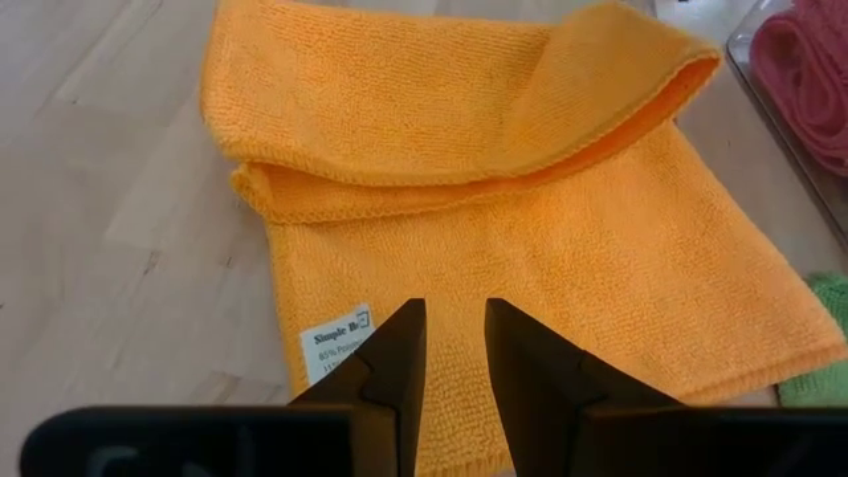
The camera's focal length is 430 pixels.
If the hand keeps moving straight where it points, how far until the fingertips are level with the green towel at (816, 388), in metres? No need to be exact. Answer: 0.03 m
For the fingertips to meet the white label, what sideways, vertical and forward/back shift is required, in metres? No need to be exact. Answer: Left 0.04 m / down 0.02 m / forward 0.02 m
Are my finger tips less than 0.1 m off from the pink towel at (799, 47)? Answer: No
Which way is the green towel at (816, 388) from the fingertips, left or right, and how far, in metres? No need to be exact. Answer: Right 0.13 m
Am I supposed to move up or down in my camera frame to point at the green towel at (816, 388)? Answer: Down
